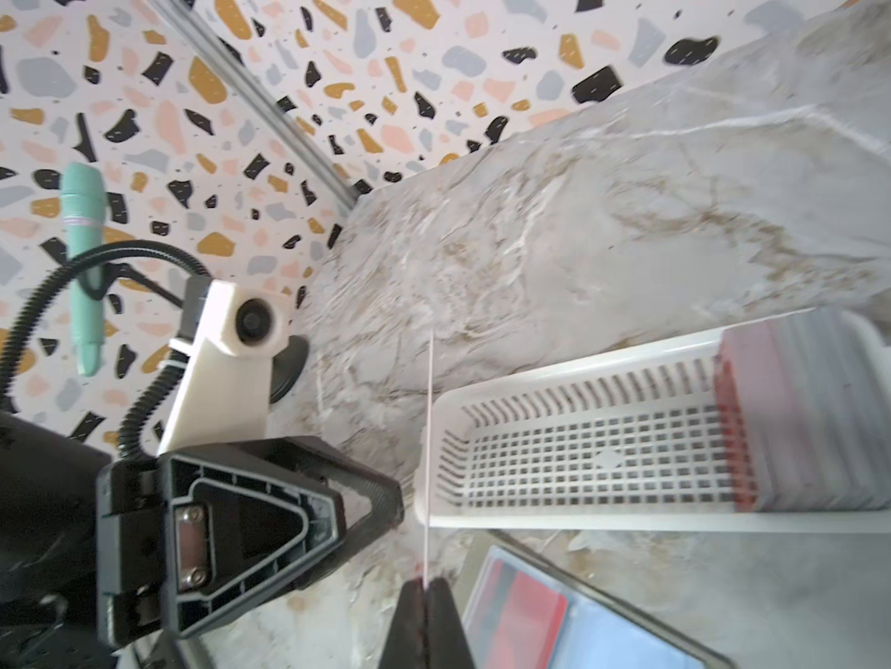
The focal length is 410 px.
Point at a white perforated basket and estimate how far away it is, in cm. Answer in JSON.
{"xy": [579, 444], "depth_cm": 30.0}
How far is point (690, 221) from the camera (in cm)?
33.3
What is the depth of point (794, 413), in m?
0.185
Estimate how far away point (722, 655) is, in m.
0.205
